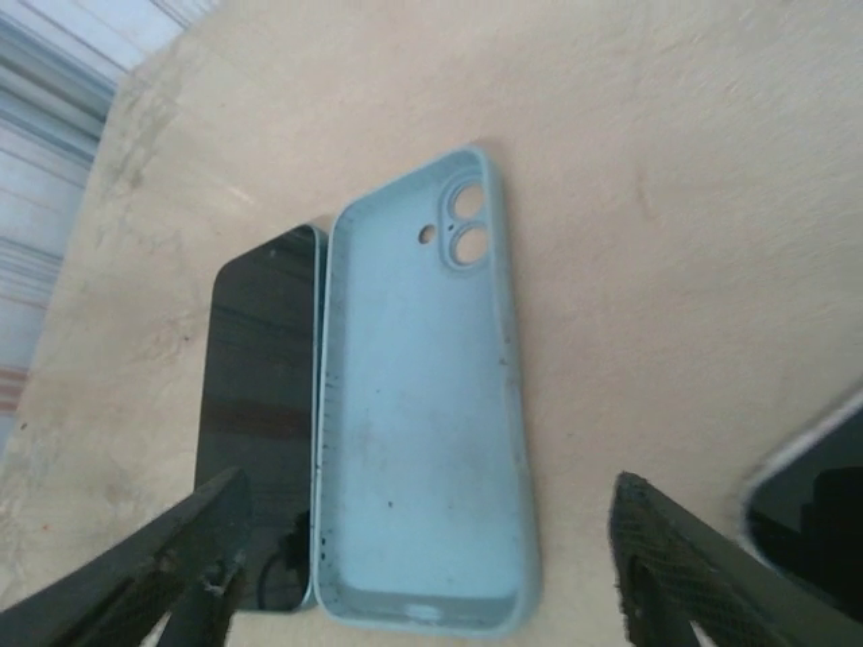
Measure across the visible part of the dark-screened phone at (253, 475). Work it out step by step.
True size ≈ 14.6 cm
Opposite edges: (247, 610), (266, 242)
Size in the image = √((266 - 247)² + (610 - 242)²) = 368 px
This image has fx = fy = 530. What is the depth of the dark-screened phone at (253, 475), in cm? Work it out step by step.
Distance = focal length · true size / size in the image = 530 · 14.6 / 368 = 21.0 cm
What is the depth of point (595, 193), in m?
0.163
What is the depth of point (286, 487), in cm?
18.8
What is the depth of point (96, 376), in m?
0.316
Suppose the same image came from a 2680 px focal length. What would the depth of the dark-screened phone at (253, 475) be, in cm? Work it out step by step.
Distance = focal length · true size / size in the image = 2680 · 14.6 / 368 = 106.3 cm
